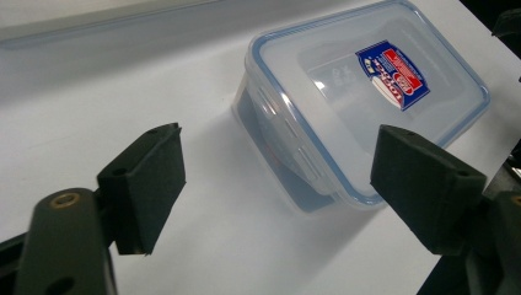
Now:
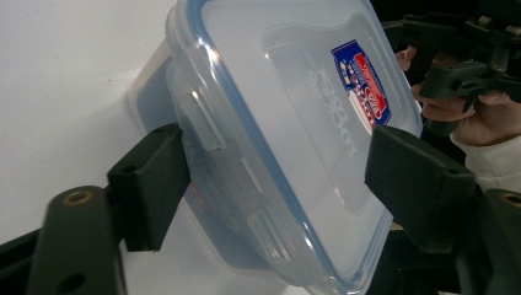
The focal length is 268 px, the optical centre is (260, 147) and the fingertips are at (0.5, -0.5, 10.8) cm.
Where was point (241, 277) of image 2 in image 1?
[313, 220]
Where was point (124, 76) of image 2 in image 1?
[230, 95]
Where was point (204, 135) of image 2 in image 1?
[268, 114]
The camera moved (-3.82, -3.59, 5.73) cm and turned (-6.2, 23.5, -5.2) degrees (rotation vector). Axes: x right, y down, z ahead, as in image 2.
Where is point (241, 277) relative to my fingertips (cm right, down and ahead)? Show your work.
In image 1: (313, 220)
Lens distortion: small
Corrected for the turn = (313, 220) rotated by (6.2, -23.5, 5.2) degrees = (196, 189)
Parallax in y = 189 - 277 = -88 px
Pixels from centre = 189 - 147 = 42 px
Depth = (focal length × move down - pixels from centre × move ahead) / parallax = (268 × (-3.59) - 42 × 5.73) / (-88) = (-962.12 - 240.66) / (-88) = -1202.78 / (-88) = 13.7 cm
Right of the camera = (x - centre x) × depth / focal length = (241 - 260) × 13.7 / 268 = -1.0 cm
Down from the camera = (y - centre y) × depth / focal length = (277 - 147) × 13.7 / 268 = 6.6 cm
From the fingertips = (right, down, depth) - fingertips = (-1.0, 6.6, 13.7) - (0.5, -0.5, 10.8) = (-1.5, 7.1, 2.9) cm
Between the fingers? no
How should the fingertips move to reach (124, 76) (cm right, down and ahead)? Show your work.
In image 1: (230, 95)
Lens distortion: small
Corrected for the turn = (230, 95) rotated by (6.2, -23.5, 5.2) degrees = (111, 45)
Parallax in y = 45 - 76 = -31 px
Pixels from centre = 45 - 147 = -102 px
Depth = (focal length × move down - pixels from centre × move ahead) / parallax = (268 × (-3.59) - (-102) × 5.73) / (-31) = (-962.12 - (-584.46)) / (-31) = -377.66 / (-31) = 12.2 cm
Right of the camera = (x - centre x) × depth / focal length = (124 - 260) × 12.2 / 268 = -6.2 cm
Down from the camera = (y - centre y) × depth / focal length = (76 - 147) × 12.2 / 268 = -3.2 cm
From the fingertips = (right, down, depth) - fingertips = (-6.2, -3.2, 12.2) - (0.5, -0.5, 10.8) = (-6.7, -2.7, 1.4) cm
Between the fingers? no
